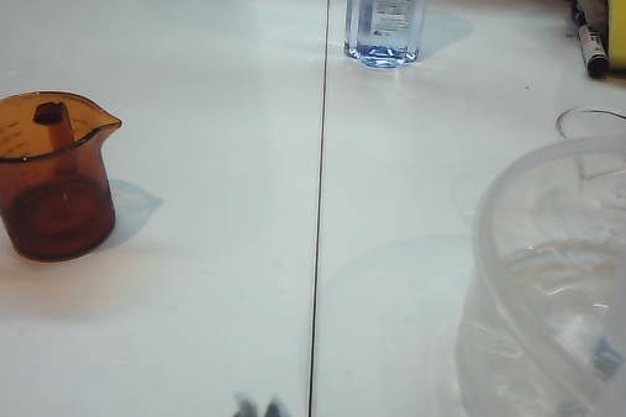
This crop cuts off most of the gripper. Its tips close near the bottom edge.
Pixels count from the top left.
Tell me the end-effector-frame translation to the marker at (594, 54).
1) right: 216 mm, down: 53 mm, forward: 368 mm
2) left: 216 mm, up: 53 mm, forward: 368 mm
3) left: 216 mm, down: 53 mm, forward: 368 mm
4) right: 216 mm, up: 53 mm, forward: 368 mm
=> 1)
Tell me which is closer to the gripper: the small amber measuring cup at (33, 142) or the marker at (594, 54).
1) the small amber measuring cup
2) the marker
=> 1)
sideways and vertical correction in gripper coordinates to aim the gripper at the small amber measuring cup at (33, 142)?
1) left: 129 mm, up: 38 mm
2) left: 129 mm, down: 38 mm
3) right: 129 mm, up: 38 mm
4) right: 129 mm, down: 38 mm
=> 2)
